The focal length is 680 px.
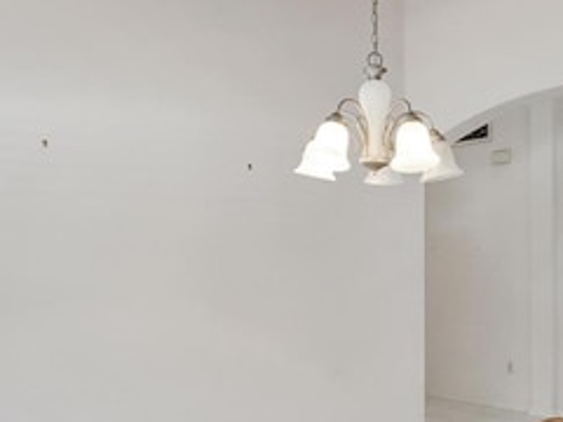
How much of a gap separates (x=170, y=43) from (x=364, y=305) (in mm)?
2108

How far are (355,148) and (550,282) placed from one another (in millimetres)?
2776

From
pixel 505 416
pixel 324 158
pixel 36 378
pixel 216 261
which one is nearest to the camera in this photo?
pixel 324 158

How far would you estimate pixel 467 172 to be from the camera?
7.01 meters

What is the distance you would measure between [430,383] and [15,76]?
5.41 metres

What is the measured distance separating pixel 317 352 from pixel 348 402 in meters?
0.45

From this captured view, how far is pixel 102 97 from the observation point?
369 centimetres

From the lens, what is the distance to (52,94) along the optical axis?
139 inches

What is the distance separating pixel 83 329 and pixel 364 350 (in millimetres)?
1940

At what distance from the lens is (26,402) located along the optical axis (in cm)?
337

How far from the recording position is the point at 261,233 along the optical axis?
4.18 meters

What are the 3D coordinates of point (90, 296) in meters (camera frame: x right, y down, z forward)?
(-0.98, 0.45, 3.58)

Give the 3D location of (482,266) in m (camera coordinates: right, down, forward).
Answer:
(2.07, 0.58, 6.76)

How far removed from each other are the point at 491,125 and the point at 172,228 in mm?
4068

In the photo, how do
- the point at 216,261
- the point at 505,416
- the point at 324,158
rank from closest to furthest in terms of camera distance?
the point at 324,158 → the point at 216,261 → the point at 505,416

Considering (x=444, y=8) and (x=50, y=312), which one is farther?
(x=444, y=8)

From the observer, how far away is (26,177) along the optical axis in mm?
3443

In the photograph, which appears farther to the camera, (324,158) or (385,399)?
(385,399)

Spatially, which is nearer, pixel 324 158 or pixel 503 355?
pixel 324 158

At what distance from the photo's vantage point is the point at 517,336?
21.0ft

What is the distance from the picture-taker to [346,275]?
4534mm

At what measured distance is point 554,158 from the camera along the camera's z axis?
6.24m

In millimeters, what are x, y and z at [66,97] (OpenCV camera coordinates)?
(-1074, -566, 3583)
